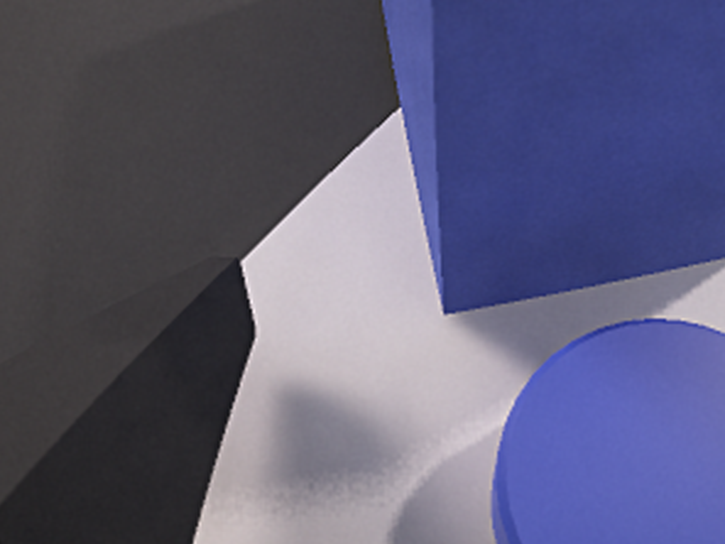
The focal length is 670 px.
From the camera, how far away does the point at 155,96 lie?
148mm

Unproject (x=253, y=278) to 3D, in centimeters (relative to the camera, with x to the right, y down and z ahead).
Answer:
(-1.9, 0.1, 11.7)

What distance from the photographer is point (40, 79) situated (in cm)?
15.8

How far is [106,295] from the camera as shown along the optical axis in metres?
0.122

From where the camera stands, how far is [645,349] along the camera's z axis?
79mm

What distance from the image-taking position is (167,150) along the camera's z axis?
0.455ft

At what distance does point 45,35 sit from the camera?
0.168 meters

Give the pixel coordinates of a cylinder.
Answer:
[657,481]

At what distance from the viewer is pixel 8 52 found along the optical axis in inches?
6.56

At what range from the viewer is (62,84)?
0.510ft
